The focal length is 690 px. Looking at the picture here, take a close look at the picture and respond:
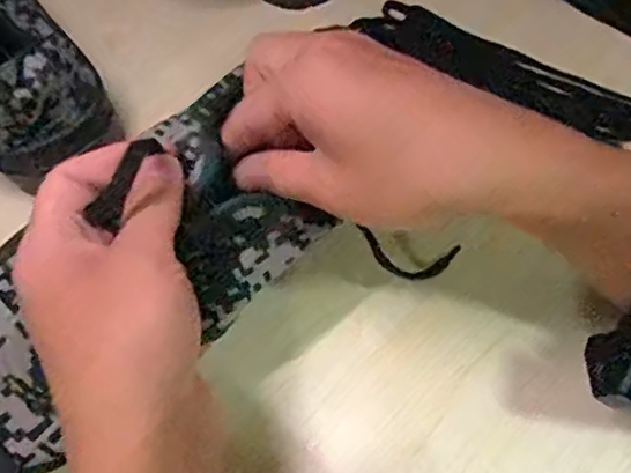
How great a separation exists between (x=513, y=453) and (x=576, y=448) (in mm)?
29

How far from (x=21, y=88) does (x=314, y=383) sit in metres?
0.204

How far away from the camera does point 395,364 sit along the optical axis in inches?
13.21

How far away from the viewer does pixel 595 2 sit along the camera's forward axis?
1.484 ft

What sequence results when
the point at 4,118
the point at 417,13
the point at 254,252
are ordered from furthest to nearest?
the point at 417,13 → the point at 4,118 → the point at 254,252

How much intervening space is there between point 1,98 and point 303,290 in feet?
0.578

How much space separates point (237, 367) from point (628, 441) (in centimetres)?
19.5

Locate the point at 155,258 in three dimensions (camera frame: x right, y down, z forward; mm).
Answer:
(-56, 8, 253)

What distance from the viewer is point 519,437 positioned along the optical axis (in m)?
0.310

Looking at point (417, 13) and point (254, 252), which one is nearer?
point (254, 252)

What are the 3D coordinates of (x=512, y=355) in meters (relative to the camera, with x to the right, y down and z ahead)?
(0.100, 0.060, 0.334)

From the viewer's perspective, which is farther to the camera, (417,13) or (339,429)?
(417,13)

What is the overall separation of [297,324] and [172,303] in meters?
0.122

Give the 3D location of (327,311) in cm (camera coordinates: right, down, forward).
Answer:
(0.8, 4.0, 36.2)

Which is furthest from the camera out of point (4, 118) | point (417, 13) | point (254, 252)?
point (417, 13)

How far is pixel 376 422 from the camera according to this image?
1.058 ft

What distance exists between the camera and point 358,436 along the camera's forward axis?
321mm

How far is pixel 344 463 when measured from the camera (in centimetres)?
31.6

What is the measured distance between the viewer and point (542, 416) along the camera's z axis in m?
0.314

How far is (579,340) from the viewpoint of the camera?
32.7 cm

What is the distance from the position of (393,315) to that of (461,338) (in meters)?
0.037

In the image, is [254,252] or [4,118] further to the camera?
[4,118]

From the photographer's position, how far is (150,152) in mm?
287
